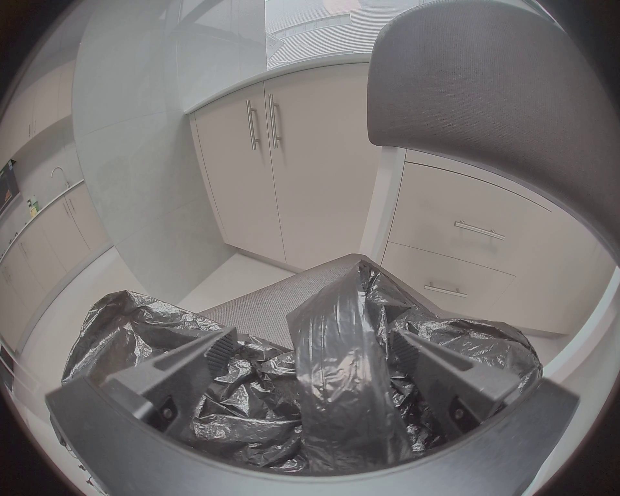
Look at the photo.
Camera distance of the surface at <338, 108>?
31.9 centimetres
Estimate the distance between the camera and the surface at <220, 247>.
86.7 centimetres
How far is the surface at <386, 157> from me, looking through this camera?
19.9 centimetres
